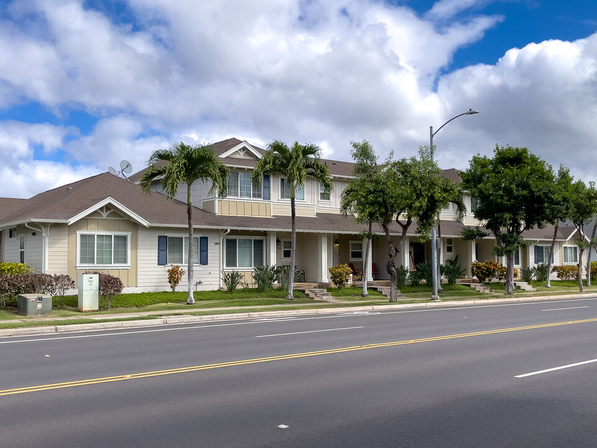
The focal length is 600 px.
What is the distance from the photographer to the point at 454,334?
49.2ft

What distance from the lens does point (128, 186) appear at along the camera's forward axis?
2990 centimetres

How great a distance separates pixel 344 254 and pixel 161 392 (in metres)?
28.9

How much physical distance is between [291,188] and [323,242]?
7001 mm

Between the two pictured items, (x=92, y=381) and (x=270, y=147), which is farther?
(x=270, y=147)

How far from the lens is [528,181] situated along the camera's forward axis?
105ft

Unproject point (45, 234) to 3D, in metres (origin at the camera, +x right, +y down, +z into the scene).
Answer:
(-10.10, 0.41, 23.58)

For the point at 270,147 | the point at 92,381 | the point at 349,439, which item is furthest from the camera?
the point at 270,147

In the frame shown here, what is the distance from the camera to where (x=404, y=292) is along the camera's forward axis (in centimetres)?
3279

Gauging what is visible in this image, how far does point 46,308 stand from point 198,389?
1380cm

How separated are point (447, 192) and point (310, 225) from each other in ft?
24.4

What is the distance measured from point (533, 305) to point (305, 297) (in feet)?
33.4

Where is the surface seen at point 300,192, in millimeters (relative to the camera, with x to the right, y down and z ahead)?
(85, -1736, 32916)

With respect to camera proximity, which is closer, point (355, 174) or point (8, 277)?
point (8, 277)

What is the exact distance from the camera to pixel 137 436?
6277 millimetres

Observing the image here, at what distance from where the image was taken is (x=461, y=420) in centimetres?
697

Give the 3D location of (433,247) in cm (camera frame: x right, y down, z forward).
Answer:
(637, 113, 2833)

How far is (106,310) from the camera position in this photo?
22005 millimetres

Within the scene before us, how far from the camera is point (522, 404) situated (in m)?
7.74

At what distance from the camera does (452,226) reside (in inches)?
1562

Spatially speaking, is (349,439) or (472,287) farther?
(472,287)

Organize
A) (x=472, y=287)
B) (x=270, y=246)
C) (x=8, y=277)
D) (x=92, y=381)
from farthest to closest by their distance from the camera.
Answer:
1. (x=472, y=287)
2. (x=270, y=246)
3. (x=8, y=277)
4. (x=92, y=381)

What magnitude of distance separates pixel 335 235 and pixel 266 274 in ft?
25.6
